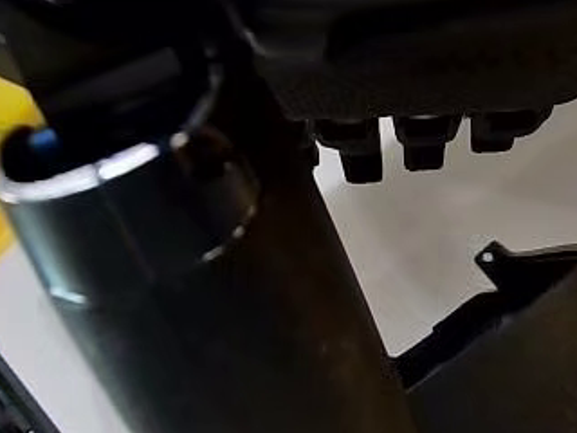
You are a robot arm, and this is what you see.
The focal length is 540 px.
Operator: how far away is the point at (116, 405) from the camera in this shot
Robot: ~6 centimeters.
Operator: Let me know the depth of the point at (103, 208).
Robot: ~6 centimeters.
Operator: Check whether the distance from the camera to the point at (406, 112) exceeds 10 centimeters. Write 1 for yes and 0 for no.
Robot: 0
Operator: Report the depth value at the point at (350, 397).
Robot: ~6 centimeters.
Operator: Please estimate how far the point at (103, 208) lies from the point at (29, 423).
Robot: ~78 centimeters.
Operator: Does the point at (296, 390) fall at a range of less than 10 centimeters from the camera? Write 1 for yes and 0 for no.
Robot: 1
